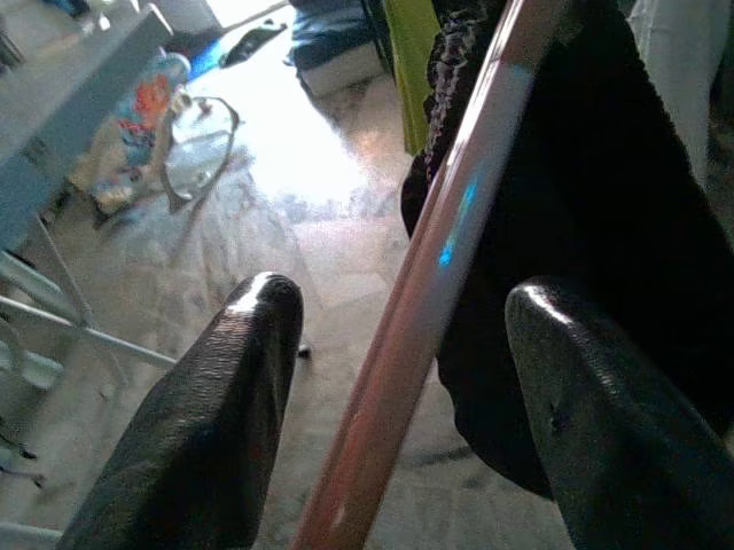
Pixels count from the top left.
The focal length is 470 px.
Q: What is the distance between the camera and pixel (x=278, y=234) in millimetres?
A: 1381
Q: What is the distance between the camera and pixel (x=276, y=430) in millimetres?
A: 80
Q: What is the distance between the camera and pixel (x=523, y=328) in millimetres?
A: 90
